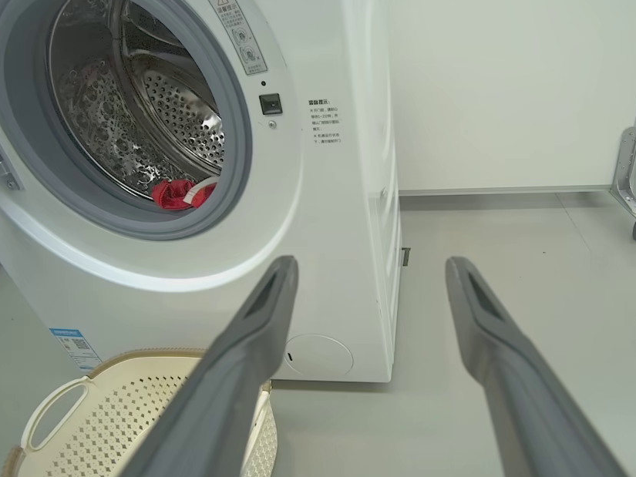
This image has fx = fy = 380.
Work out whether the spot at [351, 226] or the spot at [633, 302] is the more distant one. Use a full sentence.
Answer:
Between the spot at [633, 302] and the spot at [351, 226], the one that lies farther from the camera is the spot at [633, 302].
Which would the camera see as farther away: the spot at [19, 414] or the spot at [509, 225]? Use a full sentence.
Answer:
Out of the spot at [19, 414] and the spot at [509, 225], the one further from the camera is the spot at [509, 225].
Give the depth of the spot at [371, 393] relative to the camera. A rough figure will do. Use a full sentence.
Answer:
The spot at [371, 393] has a depth from the camera of 23 inches.
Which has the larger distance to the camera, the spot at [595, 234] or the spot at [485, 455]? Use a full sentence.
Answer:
Of the pair the spot at [595, 234] and the spot at [485, 455], the one farther out is the spot at [595, 234].
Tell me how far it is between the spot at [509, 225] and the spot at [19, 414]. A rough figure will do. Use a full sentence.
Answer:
A straight line from the spot at [509, 225] to the spot at [19, 414] would be 43 inches long.
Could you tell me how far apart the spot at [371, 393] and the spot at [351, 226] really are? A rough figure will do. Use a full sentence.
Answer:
From the spot at [371, 393] to the spot at [351, 226] it is 12 inches.
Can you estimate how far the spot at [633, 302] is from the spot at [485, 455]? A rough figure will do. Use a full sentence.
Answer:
The Euclidean distance from the spot at [485, 455] to the spot at [633, 302] measures 17 inches.
